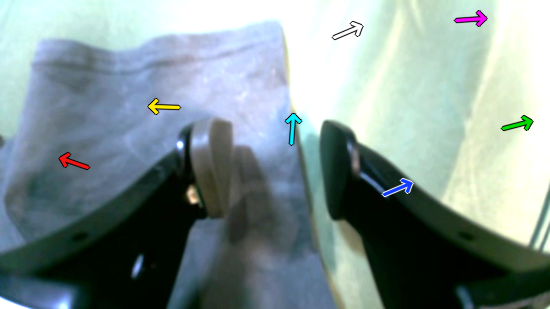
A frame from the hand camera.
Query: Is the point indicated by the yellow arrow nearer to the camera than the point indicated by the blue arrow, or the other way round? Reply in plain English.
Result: That's the point indicated by the blue arrow.
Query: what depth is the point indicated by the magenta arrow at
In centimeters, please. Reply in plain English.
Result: It's roughly 12.9 cm from the lens.
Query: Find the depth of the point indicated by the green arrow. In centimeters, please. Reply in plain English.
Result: Close to 12.1 cm.
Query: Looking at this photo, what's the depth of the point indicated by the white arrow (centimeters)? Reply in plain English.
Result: Its depth is about 13.4 cm.
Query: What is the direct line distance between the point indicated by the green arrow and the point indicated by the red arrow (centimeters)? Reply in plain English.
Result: It comes to 25.6 cm.
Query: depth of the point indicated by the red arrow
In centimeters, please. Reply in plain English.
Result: 13.2 cm or so.
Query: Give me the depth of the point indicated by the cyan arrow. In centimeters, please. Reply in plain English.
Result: Approximately 13.1 cm.
